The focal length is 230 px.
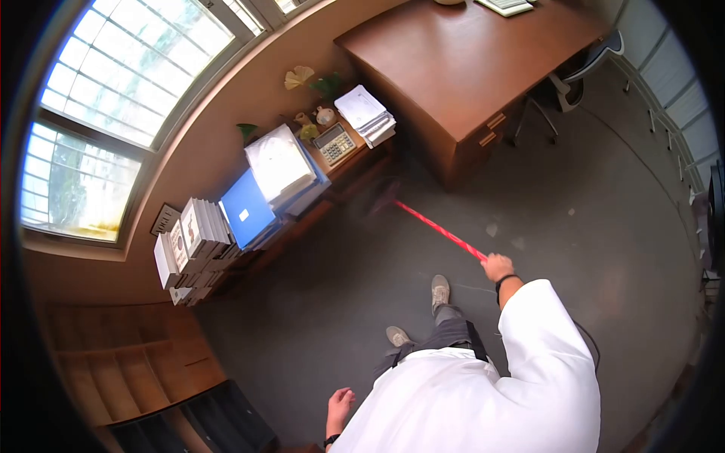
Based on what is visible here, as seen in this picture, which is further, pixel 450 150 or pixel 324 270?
pixel 324 270

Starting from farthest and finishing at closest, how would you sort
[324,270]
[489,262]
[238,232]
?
[324,270]
[238,232]
[489,262]

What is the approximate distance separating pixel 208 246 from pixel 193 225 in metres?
0.12

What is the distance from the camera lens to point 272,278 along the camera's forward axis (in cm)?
200.4

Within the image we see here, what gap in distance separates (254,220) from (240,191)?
17.1 cm

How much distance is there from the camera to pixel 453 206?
141.2 centimetres

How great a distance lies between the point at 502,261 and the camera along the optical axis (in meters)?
0.63

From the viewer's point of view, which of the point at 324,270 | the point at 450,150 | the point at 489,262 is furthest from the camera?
the point at 324,270

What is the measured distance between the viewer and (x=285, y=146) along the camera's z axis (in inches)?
36.22

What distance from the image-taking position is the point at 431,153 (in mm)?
1036

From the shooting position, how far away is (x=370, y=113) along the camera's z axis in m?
0.94

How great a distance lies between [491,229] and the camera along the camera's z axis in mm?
1352

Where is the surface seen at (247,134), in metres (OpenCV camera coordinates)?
(-0.635, -0.426, 0.984)

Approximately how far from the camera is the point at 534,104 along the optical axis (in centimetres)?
117.1

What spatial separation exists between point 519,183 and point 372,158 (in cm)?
97.1

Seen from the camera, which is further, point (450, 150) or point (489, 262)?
point (450, 150)

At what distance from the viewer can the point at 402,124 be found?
990 mm

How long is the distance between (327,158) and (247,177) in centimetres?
40.3

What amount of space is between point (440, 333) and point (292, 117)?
3.822 feet

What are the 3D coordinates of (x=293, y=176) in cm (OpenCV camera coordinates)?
(-32.6, -17.1, 88.6)

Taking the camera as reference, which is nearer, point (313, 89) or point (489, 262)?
point (489, 262)

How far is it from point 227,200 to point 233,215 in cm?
9.3

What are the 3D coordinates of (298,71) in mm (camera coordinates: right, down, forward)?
(-337, -656, 841)
